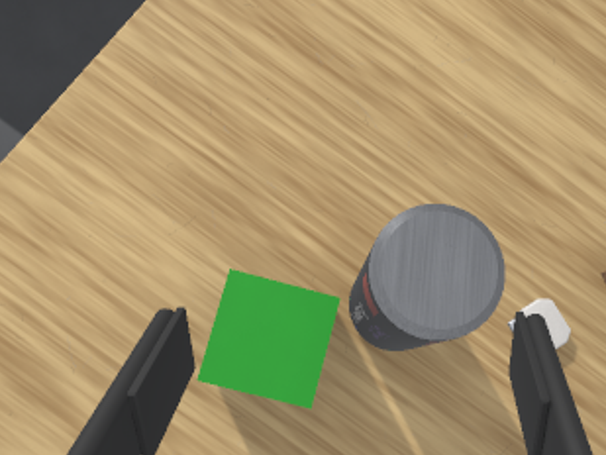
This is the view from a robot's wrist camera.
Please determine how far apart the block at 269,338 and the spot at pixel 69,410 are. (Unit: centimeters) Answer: That's roughly 12.6 cm.
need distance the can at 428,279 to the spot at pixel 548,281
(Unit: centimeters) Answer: About 16.7 cm.
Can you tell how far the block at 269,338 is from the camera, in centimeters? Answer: Roughly 31.3 cm.
